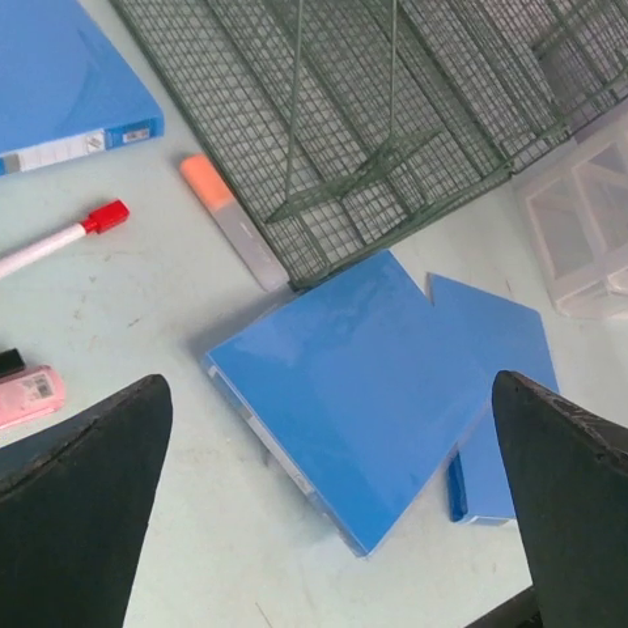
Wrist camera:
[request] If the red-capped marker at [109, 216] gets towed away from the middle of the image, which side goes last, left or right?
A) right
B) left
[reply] A
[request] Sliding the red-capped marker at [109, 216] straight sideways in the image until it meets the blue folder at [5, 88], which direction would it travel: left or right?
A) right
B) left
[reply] B
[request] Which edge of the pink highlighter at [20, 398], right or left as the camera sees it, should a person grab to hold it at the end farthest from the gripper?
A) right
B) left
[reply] B
